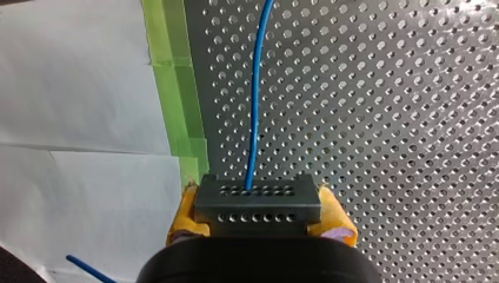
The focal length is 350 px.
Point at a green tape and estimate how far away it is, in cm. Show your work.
Pixel: (173, 85)
Opposite edges: (159, 93), (196, 87)
Size in the image = √((196 − 159)² + (93 − 87)²) = 37 px
Physical size ≈ 4.9 cm
Distance from the camera = focal length × physical size ÷ size in the image = 350 × 4.9 ÷ 37 = 46.4 cm
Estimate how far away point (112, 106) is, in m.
0.464
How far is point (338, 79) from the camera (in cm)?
40.4
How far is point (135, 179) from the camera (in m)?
0.505
